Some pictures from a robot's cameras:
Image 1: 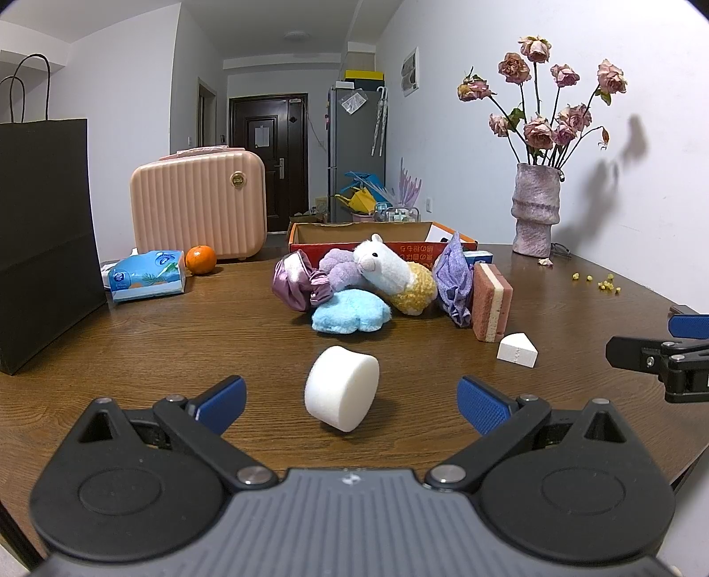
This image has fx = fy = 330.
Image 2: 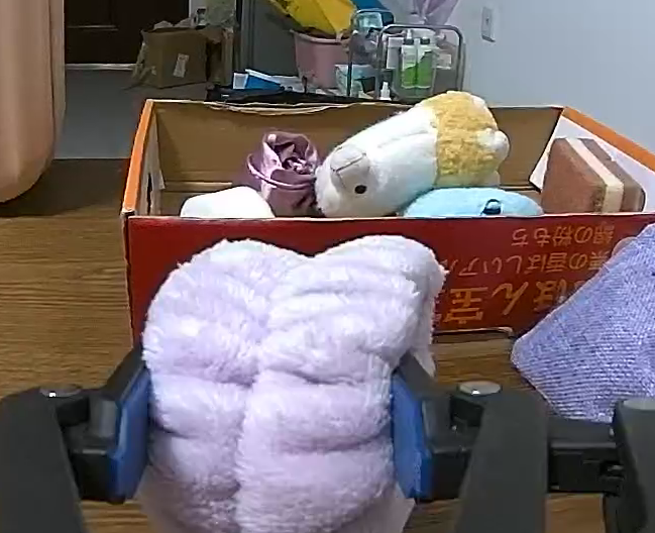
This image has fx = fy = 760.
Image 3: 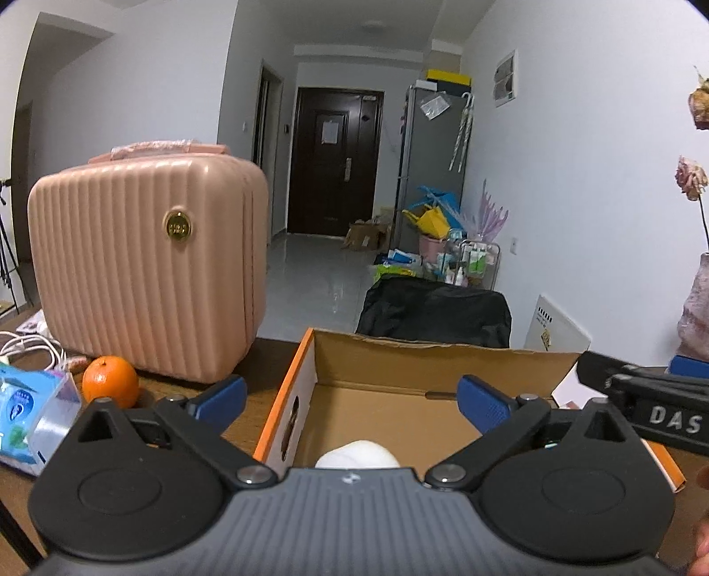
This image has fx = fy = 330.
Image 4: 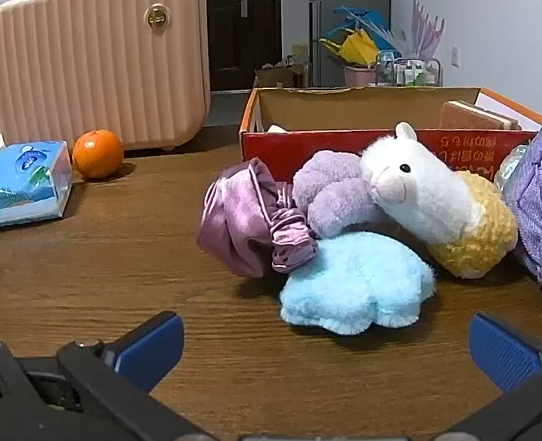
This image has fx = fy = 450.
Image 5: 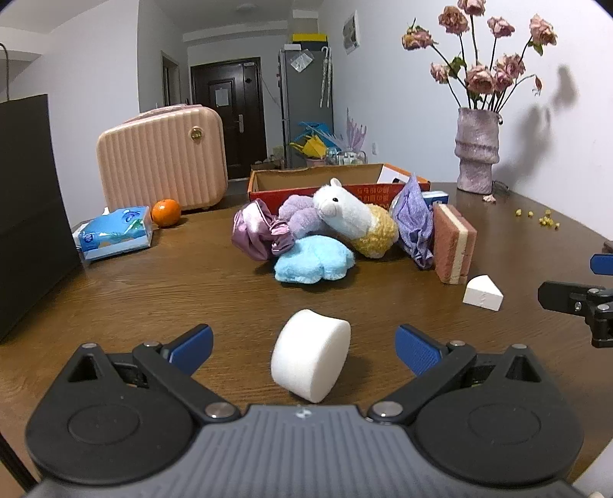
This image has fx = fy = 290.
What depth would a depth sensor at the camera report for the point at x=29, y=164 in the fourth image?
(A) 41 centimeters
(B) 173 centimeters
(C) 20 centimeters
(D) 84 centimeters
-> (A)
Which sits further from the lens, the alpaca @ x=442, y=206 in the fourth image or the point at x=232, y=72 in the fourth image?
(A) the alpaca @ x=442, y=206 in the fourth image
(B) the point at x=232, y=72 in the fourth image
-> (B)
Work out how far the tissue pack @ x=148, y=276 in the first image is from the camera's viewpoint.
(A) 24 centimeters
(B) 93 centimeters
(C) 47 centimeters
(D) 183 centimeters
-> (C)
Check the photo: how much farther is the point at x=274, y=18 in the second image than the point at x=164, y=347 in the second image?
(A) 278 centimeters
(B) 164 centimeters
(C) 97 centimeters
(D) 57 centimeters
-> (A)
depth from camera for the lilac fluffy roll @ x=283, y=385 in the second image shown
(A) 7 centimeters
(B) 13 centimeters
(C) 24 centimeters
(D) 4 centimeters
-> (B)
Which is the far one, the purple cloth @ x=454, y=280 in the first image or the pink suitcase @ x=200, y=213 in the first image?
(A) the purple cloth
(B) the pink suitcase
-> (B)
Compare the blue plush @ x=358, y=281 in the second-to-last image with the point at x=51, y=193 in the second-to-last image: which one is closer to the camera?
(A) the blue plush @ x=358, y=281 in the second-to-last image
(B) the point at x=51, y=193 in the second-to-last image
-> (A)
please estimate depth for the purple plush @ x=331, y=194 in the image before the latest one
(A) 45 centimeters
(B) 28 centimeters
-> (B)
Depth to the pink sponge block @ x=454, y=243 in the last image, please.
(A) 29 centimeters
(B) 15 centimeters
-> (A)
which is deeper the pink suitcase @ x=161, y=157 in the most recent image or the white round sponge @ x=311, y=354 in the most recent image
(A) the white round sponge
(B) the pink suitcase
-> (B)
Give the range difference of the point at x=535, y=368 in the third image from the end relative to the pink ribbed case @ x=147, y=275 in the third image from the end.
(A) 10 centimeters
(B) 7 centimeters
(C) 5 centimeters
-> (B)
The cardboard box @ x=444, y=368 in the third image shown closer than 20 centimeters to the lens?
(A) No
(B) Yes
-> (A)
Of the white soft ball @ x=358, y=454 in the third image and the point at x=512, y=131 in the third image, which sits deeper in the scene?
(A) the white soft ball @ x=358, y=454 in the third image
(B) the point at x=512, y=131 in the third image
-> (B)
